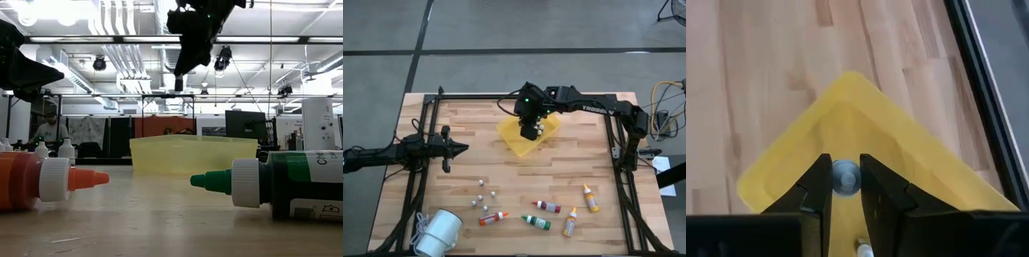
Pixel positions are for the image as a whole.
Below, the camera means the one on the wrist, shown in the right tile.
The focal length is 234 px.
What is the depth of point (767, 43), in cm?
34.2
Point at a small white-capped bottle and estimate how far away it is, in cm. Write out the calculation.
Pixel: (846, 176)
Edges: (846, 160), (846, 196)
Apparent size = 196 - 160 = 36 px
Actual size ≈ 1.6 cm
Distance = focal length * actual size / apparent size = 234 * 1.6 / 36 = 10.4 cm
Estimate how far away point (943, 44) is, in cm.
35.6
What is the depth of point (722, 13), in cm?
34.9
